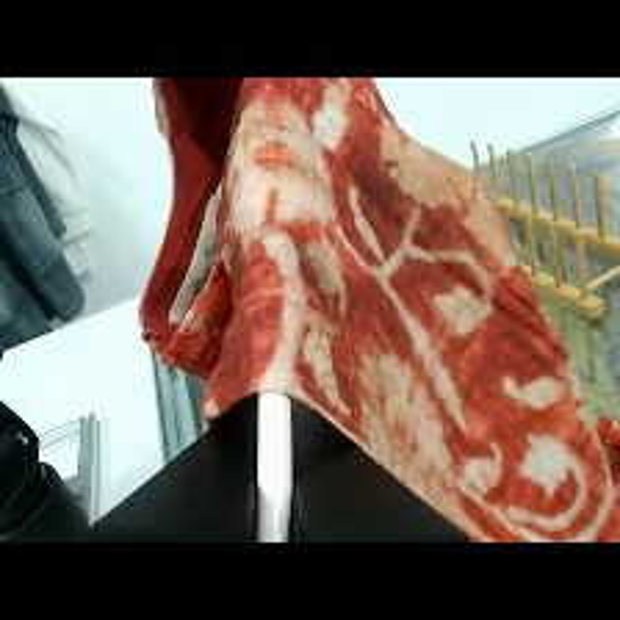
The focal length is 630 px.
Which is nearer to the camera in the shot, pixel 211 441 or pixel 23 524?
pixel 211 441

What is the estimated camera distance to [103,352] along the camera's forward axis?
0.996m

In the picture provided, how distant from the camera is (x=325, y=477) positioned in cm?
11.4

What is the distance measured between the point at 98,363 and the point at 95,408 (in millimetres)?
119

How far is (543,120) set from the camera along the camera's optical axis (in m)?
1.135

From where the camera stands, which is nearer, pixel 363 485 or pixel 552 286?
pixel 363 485

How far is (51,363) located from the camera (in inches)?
40.32

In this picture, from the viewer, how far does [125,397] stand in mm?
869

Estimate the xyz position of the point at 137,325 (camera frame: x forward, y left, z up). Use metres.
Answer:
(1.036, 0.215, 0.029)

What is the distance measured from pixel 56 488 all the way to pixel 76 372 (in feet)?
1.195

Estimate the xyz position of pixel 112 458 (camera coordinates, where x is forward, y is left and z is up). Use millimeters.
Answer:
(767, 189, -139)

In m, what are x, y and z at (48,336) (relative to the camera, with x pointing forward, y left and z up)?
(1.115, 0.387, 0.012)

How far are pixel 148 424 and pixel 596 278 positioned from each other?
1.852 ft

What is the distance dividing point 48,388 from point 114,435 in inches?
8.47

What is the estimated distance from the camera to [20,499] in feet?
1.953

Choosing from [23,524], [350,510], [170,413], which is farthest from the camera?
[170,413]

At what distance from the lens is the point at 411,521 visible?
10.0cm

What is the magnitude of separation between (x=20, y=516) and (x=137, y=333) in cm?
45.4

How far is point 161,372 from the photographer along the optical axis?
905 mm

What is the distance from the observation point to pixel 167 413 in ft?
2.685

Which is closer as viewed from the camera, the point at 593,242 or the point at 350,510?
the point at 350,510

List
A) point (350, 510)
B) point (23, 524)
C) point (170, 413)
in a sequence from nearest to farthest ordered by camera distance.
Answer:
point (350, 510) → point (23, 524) → point (170, 413)

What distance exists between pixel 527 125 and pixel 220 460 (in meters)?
1.198
